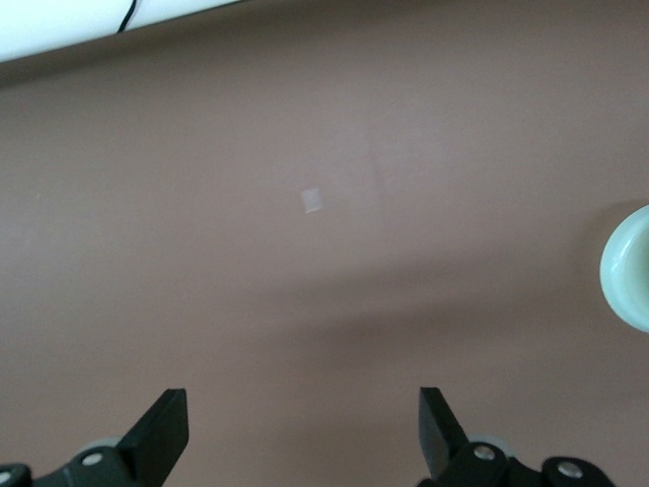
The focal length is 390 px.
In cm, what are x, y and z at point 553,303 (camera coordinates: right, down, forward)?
(30.7, 7.6, 53.2)

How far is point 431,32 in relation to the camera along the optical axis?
506mm

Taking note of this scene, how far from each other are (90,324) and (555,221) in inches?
27.55

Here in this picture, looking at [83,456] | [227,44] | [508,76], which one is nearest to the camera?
[83,456]

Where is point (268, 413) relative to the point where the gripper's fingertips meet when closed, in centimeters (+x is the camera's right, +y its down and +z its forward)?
(-8.1, 19.1, 43.5)

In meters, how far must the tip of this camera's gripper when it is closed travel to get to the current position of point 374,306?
0.404

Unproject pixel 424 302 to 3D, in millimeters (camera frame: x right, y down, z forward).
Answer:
(136, 77, 551)

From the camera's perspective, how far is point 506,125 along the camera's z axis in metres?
0.509

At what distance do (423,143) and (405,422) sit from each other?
39.9 centimetres

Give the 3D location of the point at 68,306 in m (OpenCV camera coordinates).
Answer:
(-0.410, 0.093, 0.616)

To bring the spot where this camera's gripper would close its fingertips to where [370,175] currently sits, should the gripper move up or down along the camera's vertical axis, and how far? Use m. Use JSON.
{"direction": "up", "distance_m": 0.162}

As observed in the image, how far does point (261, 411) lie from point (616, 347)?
0.512m

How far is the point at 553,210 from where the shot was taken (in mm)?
516

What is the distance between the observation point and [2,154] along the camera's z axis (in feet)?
1.952

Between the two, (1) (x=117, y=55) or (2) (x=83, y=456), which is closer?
(2) (x=83, y=456)

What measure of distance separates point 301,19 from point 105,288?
1.598 feet

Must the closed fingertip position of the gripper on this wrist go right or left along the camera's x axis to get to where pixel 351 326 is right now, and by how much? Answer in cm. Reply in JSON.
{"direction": "right", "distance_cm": 4.4}

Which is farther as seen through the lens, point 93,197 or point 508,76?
point 93,197

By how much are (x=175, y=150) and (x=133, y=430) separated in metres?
0.511

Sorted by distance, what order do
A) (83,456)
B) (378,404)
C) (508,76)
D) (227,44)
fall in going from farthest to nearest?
(378,404) → (227,44) → (508,76) → (83,456)

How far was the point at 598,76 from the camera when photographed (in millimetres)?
489

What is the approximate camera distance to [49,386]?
637mm

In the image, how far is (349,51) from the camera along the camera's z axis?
20.44 inches

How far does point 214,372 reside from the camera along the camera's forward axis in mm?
601

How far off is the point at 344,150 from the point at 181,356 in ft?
1.298

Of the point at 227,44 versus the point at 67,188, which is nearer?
the point at 227,44

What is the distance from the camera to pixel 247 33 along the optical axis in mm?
531
